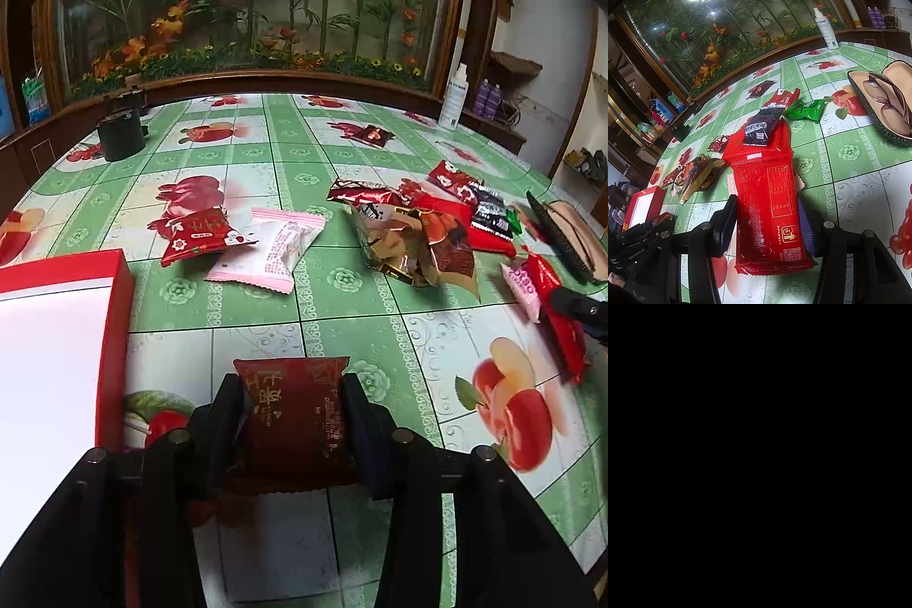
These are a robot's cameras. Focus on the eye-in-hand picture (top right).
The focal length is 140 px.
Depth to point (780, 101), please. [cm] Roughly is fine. 23 cm
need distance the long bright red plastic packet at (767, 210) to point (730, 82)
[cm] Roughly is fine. 132 cm
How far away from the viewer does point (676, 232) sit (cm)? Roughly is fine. 18 cm
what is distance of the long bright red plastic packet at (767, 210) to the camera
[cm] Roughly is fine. 11 cm
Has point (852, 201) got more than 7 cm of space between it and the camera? yes
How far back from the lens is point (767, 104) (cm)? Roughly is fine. 26 cm
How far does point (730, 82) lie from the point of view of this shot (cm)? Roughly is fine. 120 cm
